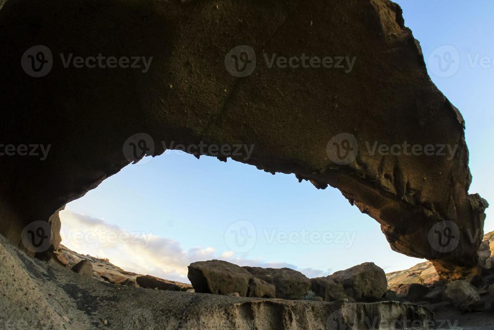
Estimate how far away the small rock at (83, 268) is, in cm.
518.8
